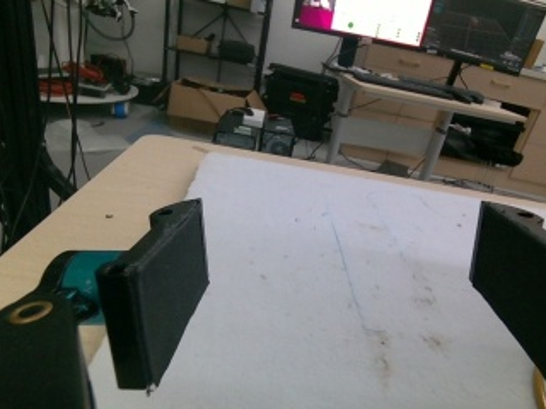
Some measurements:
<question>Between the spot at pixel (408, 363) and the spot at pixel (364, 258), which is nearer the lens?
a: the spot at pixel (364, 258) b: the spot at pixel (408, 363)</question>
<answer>b</answer>
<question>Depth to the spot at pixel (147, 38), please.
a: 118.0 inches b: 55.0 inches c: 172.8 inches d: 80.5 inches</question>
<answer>a</answer>
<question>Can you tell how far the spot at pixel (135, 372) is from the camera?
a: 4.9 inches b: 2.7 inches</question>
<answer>b</answer>
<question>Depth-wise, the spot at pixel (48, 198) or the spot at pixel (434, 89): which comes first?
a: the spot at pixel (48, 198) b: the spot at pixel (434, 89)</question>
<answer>a</answer>
